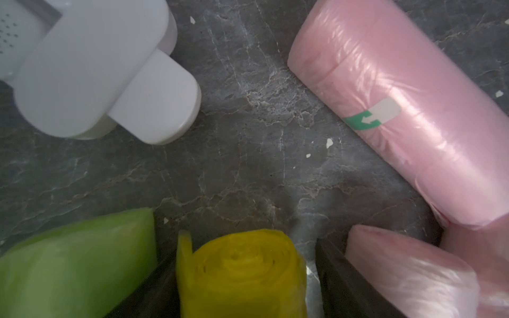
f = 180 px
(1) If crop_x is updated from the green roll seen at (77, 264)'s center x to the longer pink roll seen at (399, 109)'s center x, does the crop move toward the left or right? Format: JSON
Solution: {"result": "right"}
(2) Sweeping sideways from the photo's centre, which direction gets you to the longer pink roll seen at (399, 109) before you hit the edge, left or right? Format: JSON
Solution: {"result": "right"}
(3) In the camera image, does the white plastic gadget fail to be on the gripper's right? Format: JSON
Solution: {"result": "yes"}
